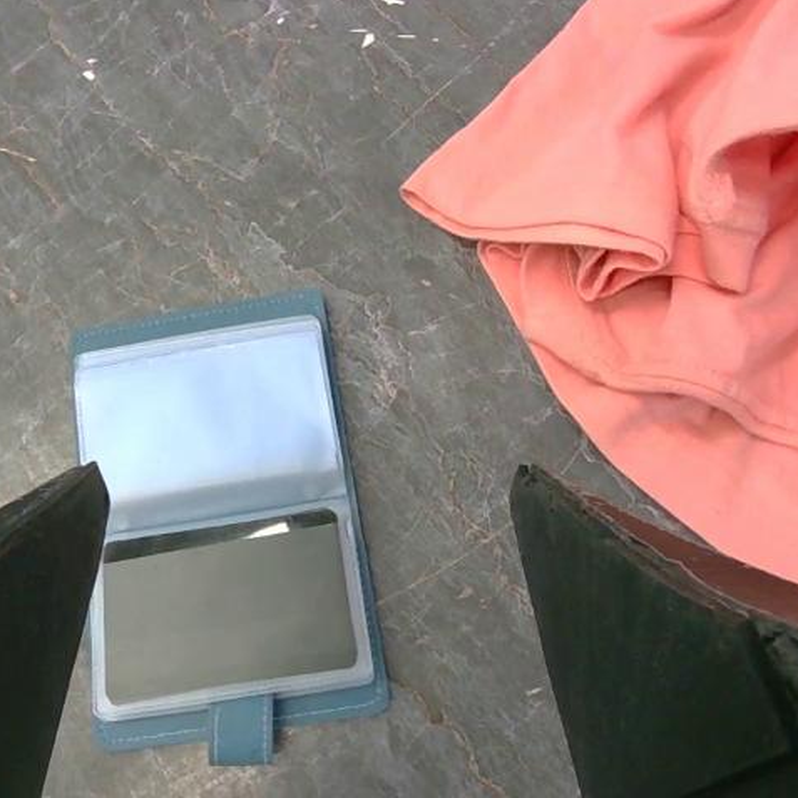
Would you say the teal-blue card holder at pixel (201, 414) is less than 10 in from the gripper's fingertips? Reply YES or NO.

YES

